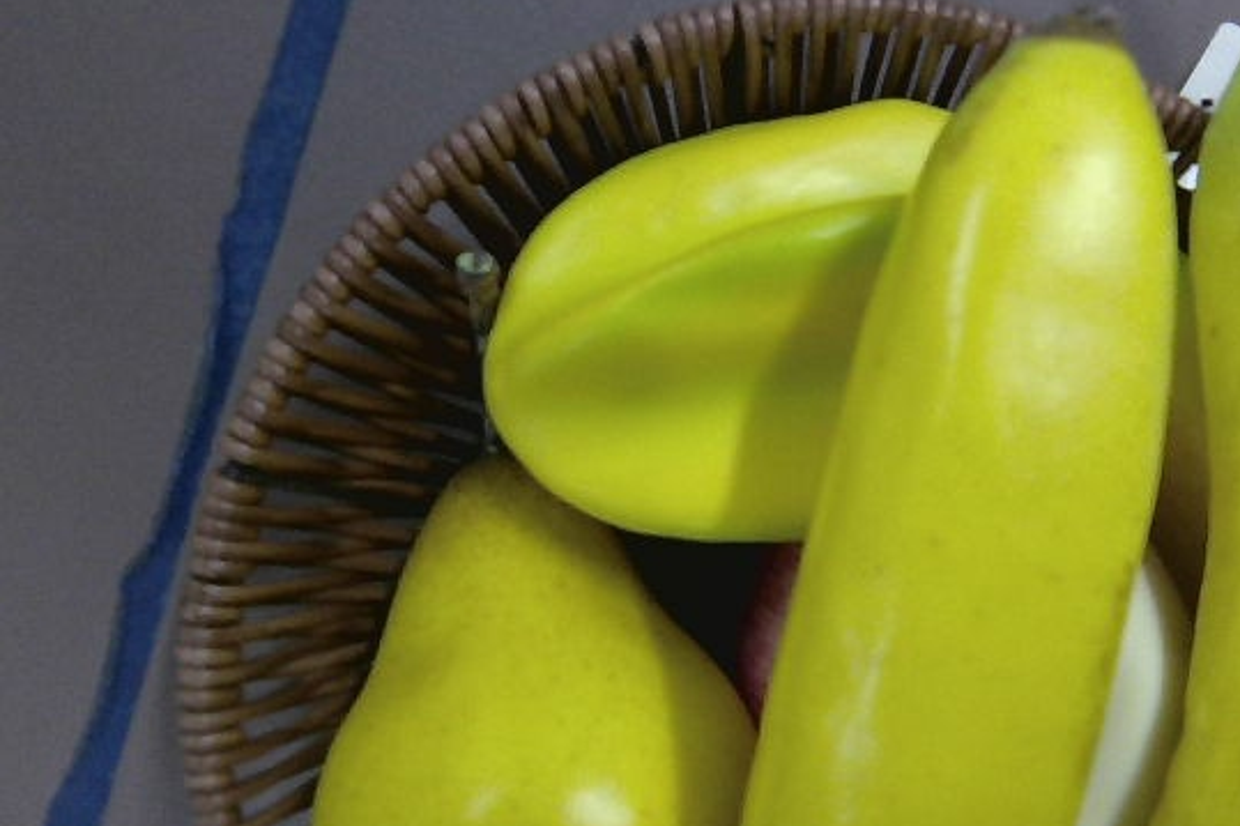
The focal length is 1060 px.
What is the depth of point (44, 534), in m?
0.197
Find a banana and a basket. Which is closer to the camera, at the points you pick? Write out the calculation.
Banana: pixel (974, 553), depth ≈ 12.1 cm
Basket: pixel (355, 419), depth ≈ 17.9 cm
Depths: 12.1 < 17.9
Answer: banana
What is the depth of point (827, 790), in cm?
12.4
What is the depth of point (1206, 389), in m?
0.160
